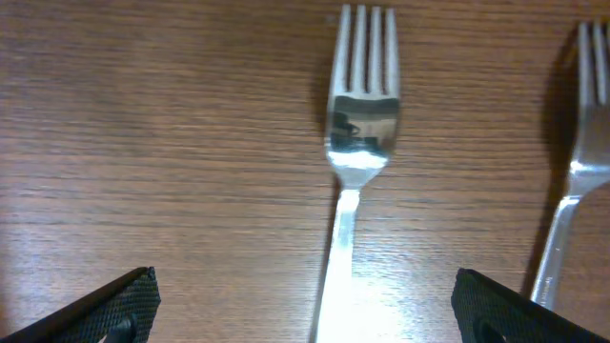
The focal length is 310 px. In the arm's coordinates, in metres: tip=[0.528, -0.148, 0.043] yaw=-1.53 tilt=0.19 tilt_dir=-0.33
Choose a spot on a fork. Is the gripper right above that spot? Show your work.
Fork: pixel (589, 162)
Where the gripper would land: (295, 220)
Error right in the picture ≈ 0.119 m
Error up in the picture ≈ 0.029 m
Picture right, in the arm's axes = (cos(yaw), sin(yaw)) = (cos(-1.53), sin(-1.53)) = (0.041, -0.999)
Picture up, in the arm's axes = (-sin(yaw), cos(yaw)) = (0.999, 0.041)
Move = error right × picture right + error up × picture up = 0.119 × (0.041, -0.999) + 0.029 × (0.999, 0.041) = (0.034, -0.118) m
Target = tip + move = (0.528, -0.148) + (0.034, -0.118) = (0.562, -0.266) m
Distance to move = √(0.034² + (-0.118)²) = 0.123 m
Lined up (within 0.02 m)? 0.123 ≥ 0.02, so no
